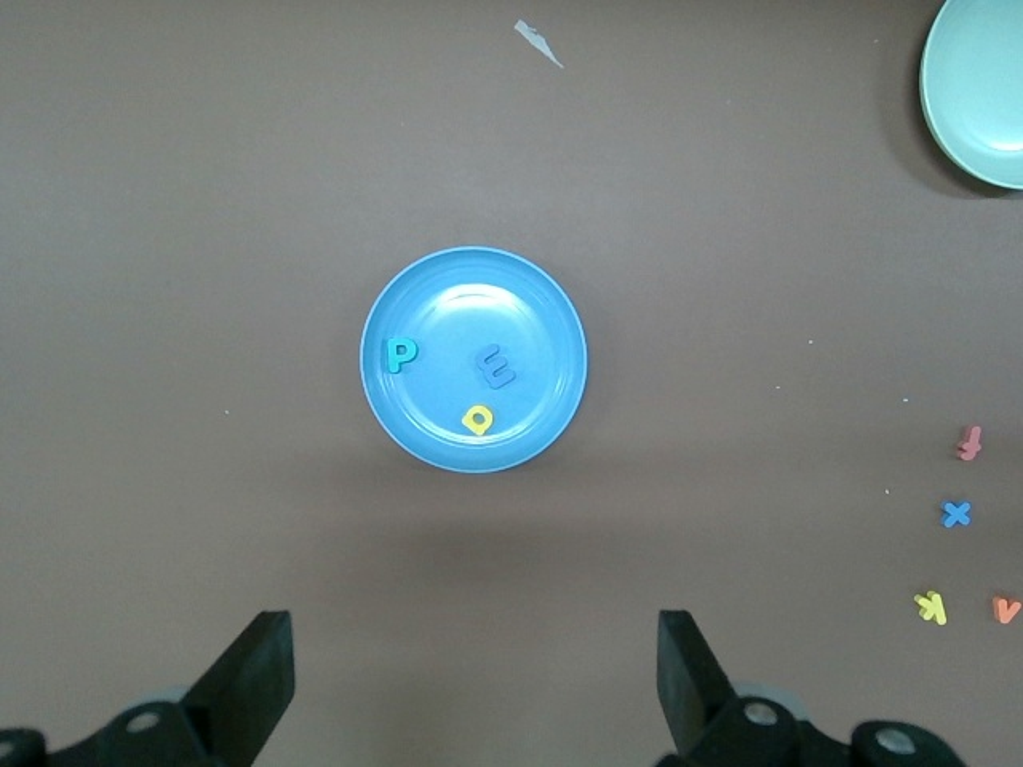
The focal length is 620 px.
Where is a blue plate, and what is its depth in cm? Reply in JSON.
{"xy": [465, 301], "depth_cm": 55.1}
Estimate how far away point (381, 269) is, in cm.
55.2
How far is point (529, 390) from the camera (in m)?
0.56
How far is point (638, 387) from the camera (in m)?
0.57
